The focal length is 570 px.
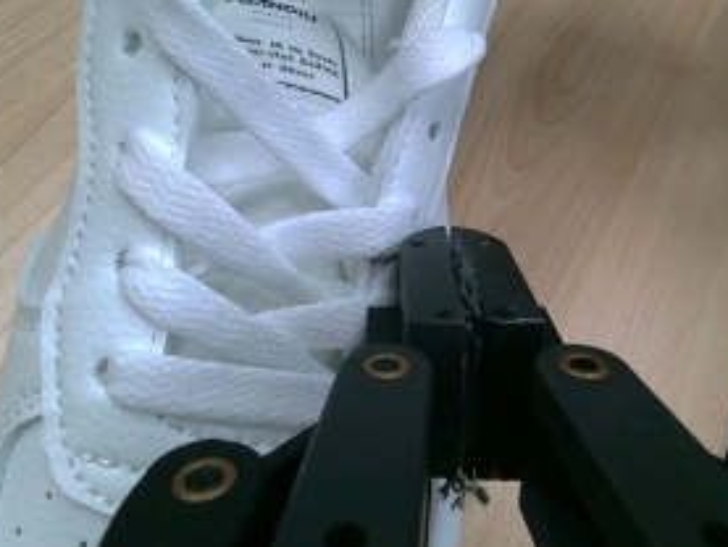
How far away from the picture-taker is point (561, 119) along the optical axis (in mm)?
234

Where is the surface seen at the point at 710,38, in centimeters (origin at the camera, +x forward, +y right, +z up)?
(29.4, 18.6, 12.6)

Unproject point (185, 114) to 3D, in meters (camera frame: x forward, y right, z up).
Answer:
(0.091, -0.028, 0.025)

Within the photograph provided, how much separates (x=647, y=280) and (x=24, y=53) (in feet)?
0.75

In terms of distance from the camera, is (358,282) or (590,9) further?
(590,9)

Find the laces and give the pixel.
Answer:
(232, 280)

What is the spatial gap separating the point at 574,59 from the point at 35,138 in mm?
214

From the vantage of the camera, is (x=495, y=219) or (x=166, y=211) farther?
(x=495, y=219)

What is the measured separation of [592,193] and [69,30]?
19.4cm

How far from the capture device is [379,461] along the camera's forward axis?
54mm

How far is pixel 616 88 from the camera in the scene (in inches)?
9.98

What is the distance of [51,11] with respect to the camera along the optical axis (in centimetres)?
17.6

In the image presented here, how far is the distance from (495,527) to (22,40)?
20.0 centimetres

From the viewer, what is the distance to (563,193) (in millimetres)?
221

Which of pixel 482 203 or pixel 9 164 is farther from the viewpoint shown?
pixel 482 203

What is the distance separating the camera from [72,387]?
3.73 inches

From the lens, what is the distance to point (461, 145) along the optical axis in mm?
212

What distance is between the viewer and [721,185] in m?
0.26
